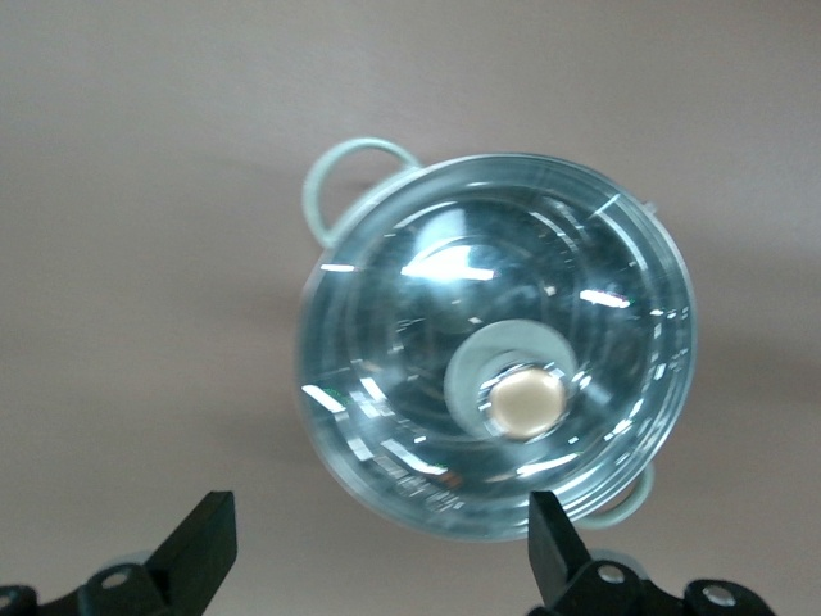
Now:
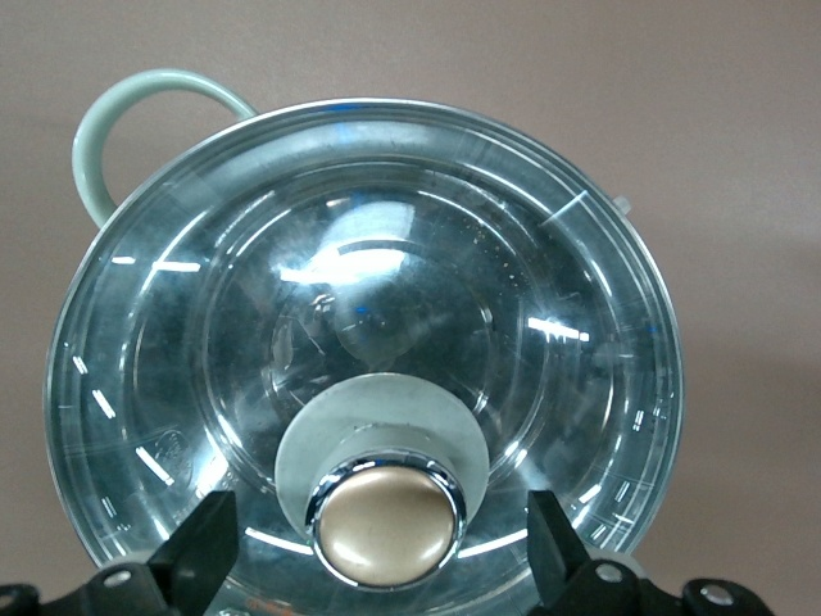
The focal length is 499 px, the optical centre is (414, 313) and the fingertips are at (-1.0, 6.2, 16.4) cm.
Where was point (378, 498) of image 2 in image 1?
[523, 385]
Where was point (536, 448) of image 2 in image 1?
[594, 380]
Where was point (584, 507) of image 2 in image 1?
[625, 421]
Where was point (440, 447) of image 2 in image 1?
[550, 360]
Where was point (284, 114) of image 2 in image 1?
[440, 167]
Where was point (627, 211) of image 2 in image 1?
[654, 211]
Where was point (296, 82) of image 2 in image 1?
[404, 124]
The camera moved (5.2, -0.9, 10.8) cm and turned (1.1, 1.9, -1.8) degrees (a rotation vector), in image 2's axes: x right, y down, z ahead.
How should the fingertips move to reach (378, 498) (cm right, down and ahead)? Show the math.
In image 1: (523, 385)
Lens distortion: small
With the camera's turn undone = (523, 385) rotated by (-1.1, -1.9, 1.8) degrees = (504, 397)
Disparity in x = 504 - 378 = 126 px
Pixels from centre = 504 - 414 = 90 px
Depth = (focal length * move right - pixels from centre * move ahead) / disparity = (499 * 5.2 - 90 * 10.8) / 126 = (2594.8 - 972) / 126 = 1622.8 / 126 = 12.9 cm
Right of the camera = (x - centre x) * depth / focal length = (378 - 414) * 12.9 / 499 = -0.9 cm
Down from the camera = (y - centre y) * depth / focal length = (498 - 313) * 12.9 / 499 = 4.8 cm
From the fingertips = (right, down, depth) - fingertips = (-0.9, 4.8, 12.9) - (-1.0, 6.2, 16.4) = (0.1, -1.4, -3.5) cm
Would closing now pinch that exact spot? maybe
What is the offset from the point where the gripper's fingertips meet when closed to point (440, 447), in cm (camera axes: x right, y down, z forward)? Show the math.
In image 1: (550, 360)
Lens distortion: small
With the camera's turn undone = (550, 360) rotated by (-1.1, -1.9, 1.8) degrees = (531, 373)
Disparity in x = 531 - 440 = 91 px
Pixels from centre = 531 - 414 = 117 px
Depth = (focal length * move right - pixels from centre * move ahead) / disparity = (499 * 5.2 - 117 * 10.8) / 91 = (2594.8 - 1263.6) / 91 = 1331.2 / 91 = 14.6 cm
Right of the camera = (x - centre x) * depth / focal length = (440 - 414) * 14.6 / 499 = 0.8 cm
Down from the camera = (y - centre y) * depth / focal length = (447 - 313) * 14.6 / 499 = 3.9 cm
From the fingertips = (right, down, depth) - fingertips = (0.8, 3.9, 14.6) - (-1.0, 6.2, 16.4) = (1.8, -2.3, -1.8) cm
Would closing now pinch that exact spot? no
